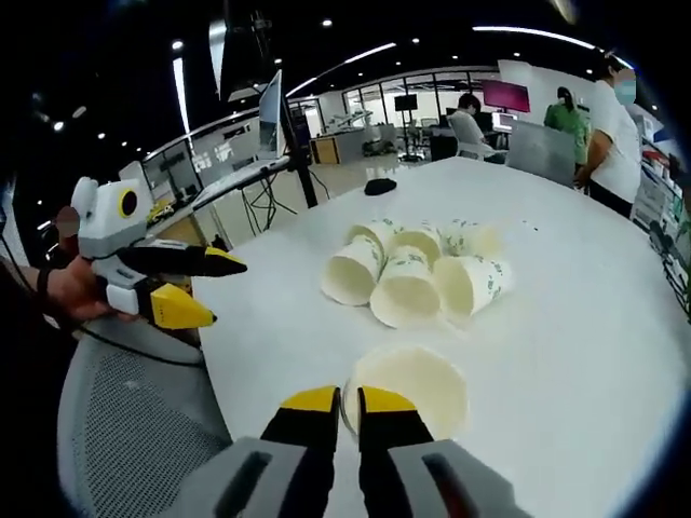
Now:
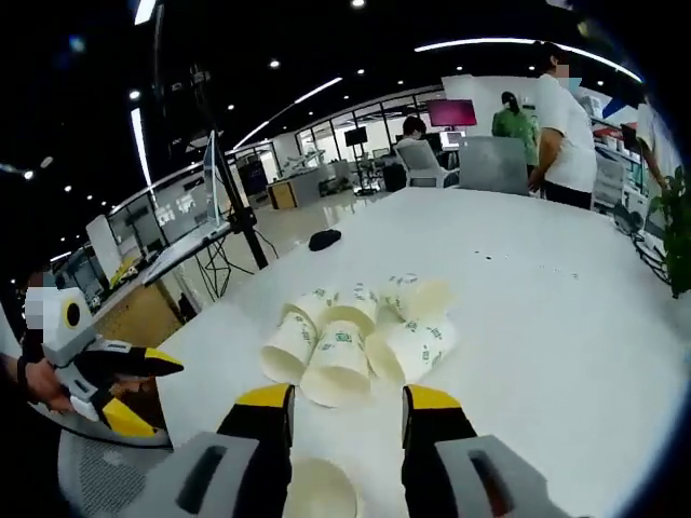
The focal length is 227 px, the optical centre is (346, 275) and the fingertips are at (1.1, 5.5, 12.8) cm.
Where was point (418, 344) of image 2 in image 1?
[485, 273]
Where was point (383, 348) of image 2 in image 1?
[455, 268]
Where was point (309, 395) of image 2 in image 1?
[377, 313]
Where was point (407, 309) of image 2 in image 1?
[470, 247]
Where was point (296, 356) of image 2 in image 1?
[368, 269]
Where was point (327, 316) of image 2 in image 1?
[396, 241]
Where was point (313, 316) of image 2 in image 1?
[382, 240]
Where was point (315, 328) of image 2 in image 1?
[383, 251]
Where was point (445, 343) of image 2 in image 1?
[504, 281]
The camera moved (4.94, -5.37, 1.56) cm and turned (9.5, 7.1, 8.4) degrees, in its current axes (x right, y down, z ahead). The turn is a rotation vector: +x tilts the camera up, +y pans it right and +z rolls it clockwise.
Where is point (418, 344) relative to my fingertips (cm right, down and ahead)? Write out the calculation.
Match in image 1: (485, 273)
Lens distortion: too large to triangulate
Depth by eye ≈ 20.5 cm
Right of the camera ≈ 7.0 cm
Down from the camera ≈ 6.7 cm
Offset = (right, down, depth) - fingertips = (7.0, 6.7, 20.5) - (1.1, 5.5, 12.8) = (5.9, 1.2, 7.7) cm
Would closing now pinch that exact spot? no
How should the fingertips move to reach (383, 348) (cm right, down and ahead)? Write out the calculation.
Match in image 1: (455, 268)
Lens distortion: too large to triangulate
Depth by eye ≈ 21.1 cm
Right of the camera ≈ 3.6 cm
Down from the camera ≈ 7.1 cm
Offset = (right, down, depth) - fingertips = (3.6, 7.1, 21.1) - (1.1, 5.5, 12.8) = (2.5, 1.6, 8.3) cm
Would closing now pinch that exact spot? no
